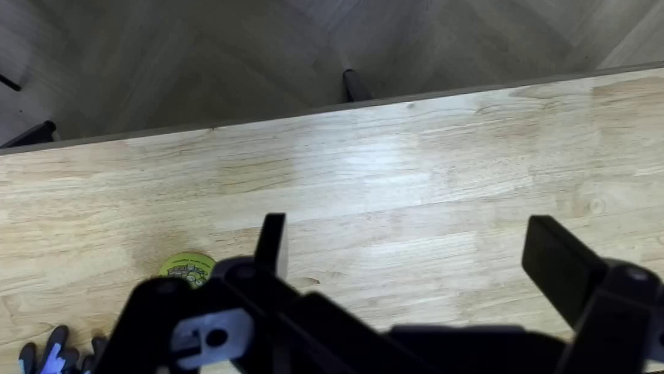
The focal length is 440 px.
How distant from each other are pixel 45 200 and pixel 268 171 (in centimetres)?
26.9

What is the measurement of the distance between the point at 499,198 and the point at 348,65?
2.312 ft

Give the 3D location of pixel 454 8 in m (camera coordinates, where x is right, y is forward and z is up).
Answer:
(0.314, 1.134, 0.458)

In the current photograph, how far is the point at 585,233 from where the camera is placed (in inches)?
24.09

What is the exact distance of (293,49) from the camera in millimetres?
1149

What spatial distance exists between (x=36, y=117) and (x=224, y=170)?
92.6 centimetres

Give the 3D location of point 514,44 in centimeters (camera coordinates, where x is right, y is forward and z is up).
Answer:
(48.6, 118.0, 38.0)

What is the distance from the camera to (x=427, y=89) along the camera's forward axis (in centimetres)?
121.1

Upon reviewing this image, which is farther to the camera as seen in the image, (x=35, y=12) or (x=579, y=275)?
(x=35, y=12)

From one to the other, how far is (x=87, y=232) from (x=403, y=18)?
906mm

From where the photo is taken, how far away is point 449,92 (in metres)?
0.526

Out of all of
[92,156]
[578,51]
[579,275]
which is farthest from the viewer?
[578,51]

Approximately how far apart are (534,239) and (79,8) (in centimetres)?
123.5

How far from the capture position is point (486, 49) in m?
1.180

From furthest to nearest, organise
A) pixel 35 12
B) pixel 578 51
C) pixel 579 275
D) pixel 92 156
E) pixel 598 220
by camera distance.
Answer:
1. pixel 578 51
2. pixel 35 12
3. pixel 598 220
4. pixel 92 156
5. pixel 579 275

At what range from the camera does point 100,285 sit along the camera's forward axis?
1.929 feet

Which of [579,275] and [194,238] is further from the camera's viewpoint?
[194,238]

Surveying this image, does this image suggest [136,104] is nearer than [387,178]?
No

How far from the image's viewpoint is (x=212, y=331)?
0.371 feet

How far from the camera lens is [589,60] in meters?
1.214

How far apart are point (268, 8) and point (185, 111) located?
13.82 inches

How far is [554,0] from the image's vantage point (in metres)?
1.144

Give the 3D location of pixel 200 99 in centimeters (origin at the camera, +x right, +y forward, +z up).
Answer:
(-35.4, 118.2, 23.5)
